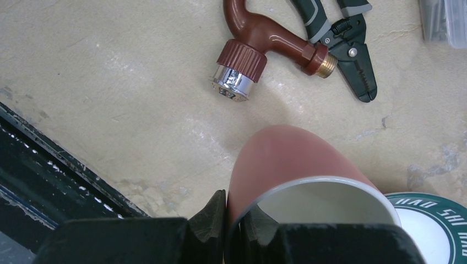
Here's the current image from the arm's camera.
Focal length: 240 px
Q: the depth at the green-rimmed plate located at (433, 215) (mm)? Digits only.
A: 229
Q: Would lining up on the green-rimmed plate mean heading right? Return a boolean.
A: true
